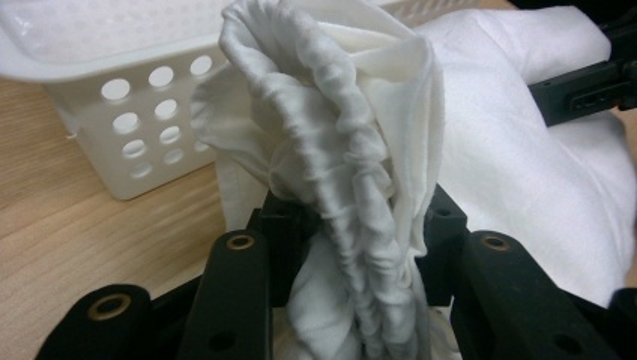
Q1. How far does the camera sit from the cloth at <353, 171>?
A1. about 7.4 cm

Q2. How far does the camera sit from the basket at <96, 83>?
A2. about 9.6 cm

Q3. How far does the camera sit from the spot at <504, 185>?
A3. about 11.1 cm

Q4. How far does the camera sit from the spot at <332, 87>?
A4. about 7.1 cm

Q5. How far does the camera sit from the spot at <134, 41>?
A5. about 21.3 cm

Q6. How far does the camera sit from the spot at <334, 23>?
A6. about 8.2 cm

